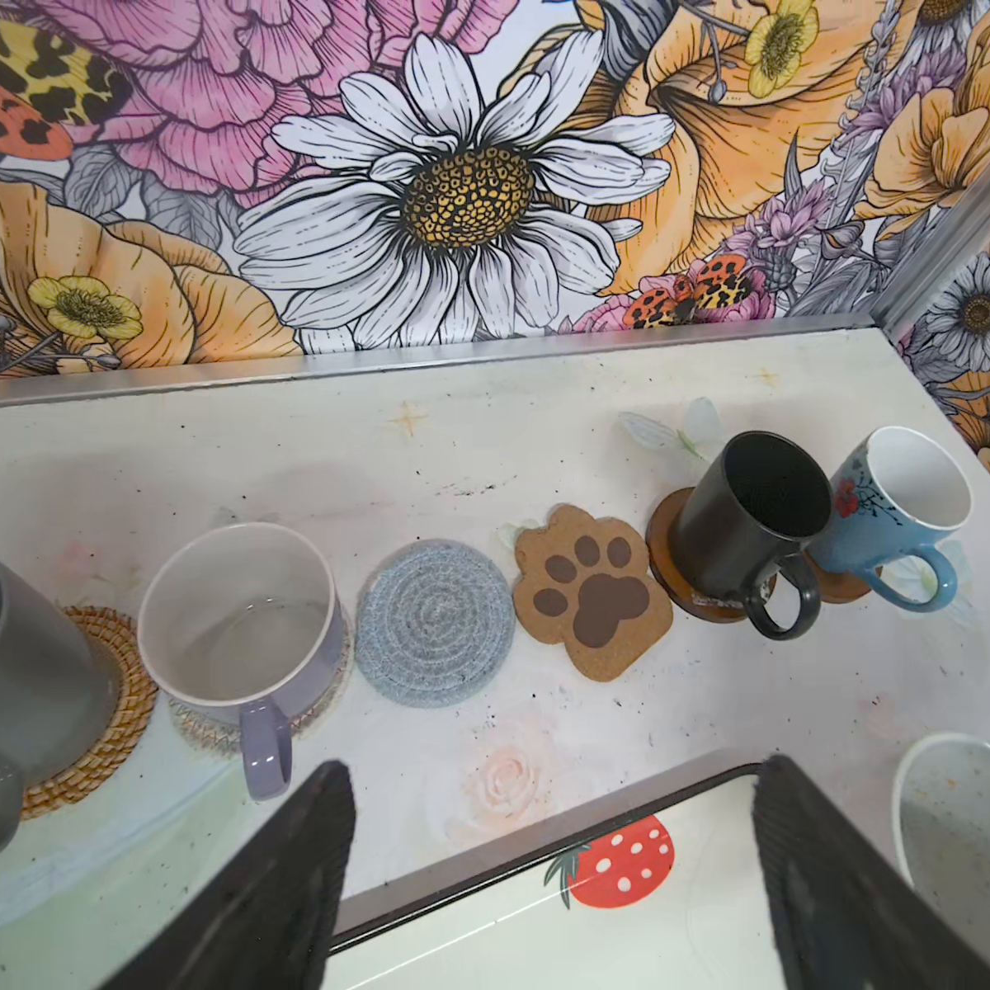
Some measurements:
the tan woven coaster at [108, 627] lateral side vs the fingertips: left
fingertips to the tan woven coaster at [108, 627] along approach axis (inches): 8
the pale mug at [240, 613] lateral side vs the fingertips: left
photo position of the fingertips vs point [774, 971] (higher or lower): higher
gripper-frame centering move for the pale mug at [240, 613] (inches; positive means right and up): (-8, -5)
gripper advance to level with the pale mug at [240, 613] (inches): 8
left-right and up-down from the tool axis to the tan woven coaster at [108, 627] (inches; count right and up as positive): (-11, -5)
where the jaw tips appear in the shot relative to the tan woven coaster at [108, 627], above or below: below
